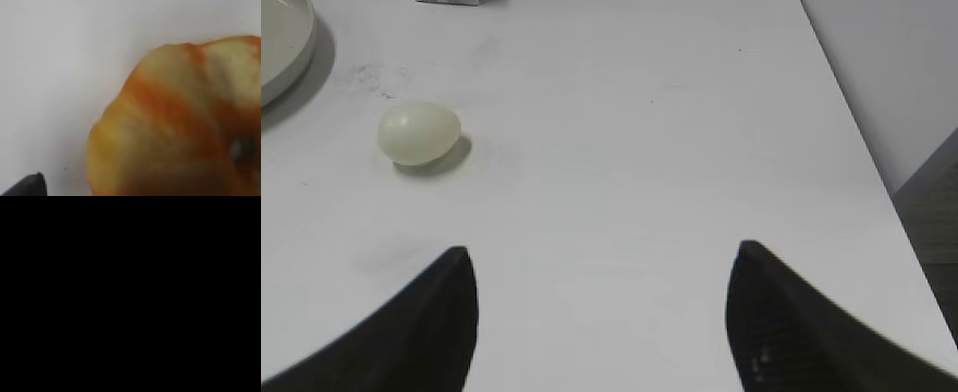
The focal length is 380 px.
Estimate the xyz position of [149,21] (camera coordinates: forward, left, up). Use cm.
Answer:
(16.8, -0.9, 3.4)

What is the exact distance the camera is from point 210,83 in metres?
0.143

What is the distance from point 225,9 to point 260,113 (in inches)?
1.99

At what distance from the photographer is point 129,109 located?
0.468 feet

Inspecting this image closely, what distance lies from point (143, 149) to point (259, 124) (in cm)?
4.8

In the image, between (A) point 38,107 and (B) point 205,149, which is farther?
(A) point 38,107

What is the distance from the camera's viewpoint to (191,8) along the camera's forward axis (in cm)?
16.7

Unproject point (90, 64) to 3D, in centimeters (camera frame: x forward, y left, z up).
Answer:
(17.0, 1.7, 1.5)

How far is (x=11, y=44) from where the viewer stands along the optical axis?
0.559ft

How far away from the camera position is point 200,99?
0.457 feet

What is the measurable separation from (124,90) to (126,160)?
2.9 cm

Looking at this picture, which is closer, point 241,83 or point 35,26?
point 241,83

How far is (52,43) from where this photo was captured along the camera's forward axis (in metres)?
0.170

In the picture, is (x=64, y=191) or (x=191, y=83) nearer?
(x=191, y=83)

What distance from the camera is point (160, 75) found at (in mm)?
143

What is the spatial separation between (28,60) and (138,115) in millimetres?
62

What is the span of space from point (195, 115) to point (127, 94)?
28 mm

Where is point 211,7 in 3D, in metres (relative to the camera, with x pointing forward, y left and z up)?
(0.167, -0.036, 0.040)

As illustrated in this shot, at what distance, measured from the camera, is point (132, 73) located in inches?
6.01

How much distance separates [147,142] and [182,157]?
0.044 ft

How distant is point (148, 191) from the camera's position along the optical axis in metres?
0.133
